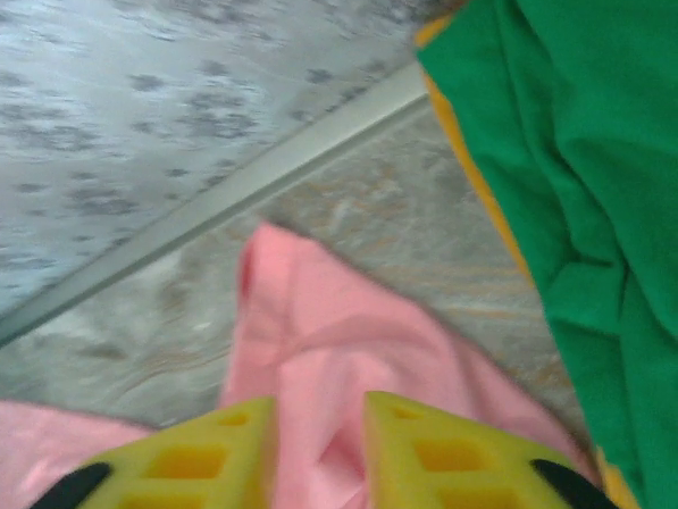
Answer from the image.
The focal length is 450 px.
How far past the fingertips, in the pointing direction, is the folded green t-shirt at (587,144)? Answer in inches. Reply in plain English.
I'd say 2.2 inches.

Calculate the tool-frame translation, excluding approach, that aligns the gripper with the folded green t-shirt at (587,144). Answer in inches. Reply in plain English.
You'd move 3.0 inches to the right and 1.8 inches up.

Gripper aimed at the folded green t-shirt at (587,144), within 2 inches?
Nope

